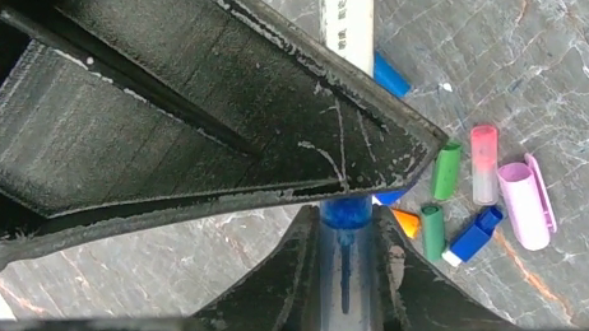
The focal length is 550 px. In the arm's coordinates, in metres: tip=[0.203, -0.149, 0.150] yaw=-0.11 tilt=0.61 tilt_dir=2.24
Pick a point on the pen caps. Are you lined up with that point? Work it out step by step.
Pen caps: at (485, 173)
Where the gripper would land if lowered straight down: (480, 67)
Error right in the picture ≈ 0.010 m
Error up in the picture ≈ -0.050 m
Picture right, in the arm's axes = (cos(yaw), sin(yaw)) = (cos(-0.11), sin(-0.11)) = (0.994, -0.110)
Picture up, in the arm's axes = (-sin(yaw), cos(yaw)) = (0.110, 0.994)
Move = error right × picture right + error up × picture up = 0.010 × (0.994, -0.110) + (-0.050) × (0.110, 0.994) = (0.004, -0.051) m
New position = tip + move = (0.203, -0.149) + (0.004, -0.051) = (0.207, -0.200) m
Distance to move = √(0.004² + (-0.051)²) = 0.051 m
Lined up (within 0.02 m)? 0.051 ≥ 0.02, so no
